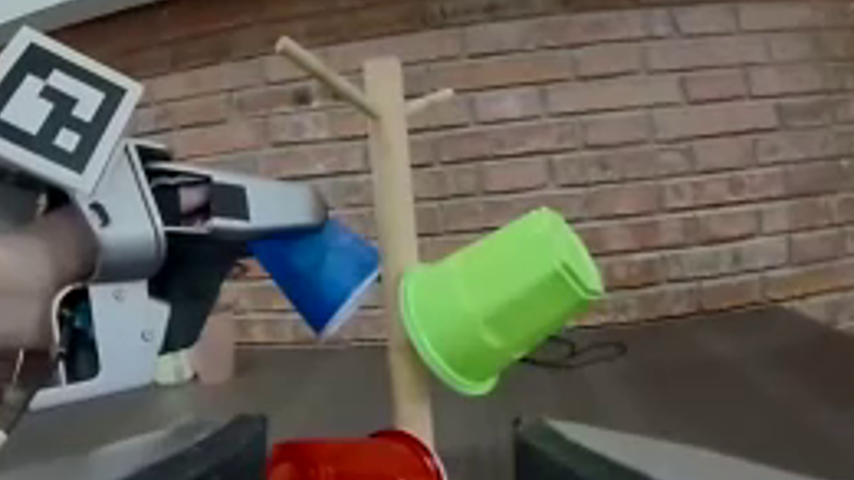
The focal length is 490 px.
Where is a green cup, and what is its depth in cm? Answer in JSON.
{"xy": [477, 307], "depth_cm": 21.3}
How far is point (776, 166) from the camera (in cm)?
72.1
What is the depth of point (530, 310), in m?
0.206
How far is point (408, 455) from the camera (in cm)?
23.4
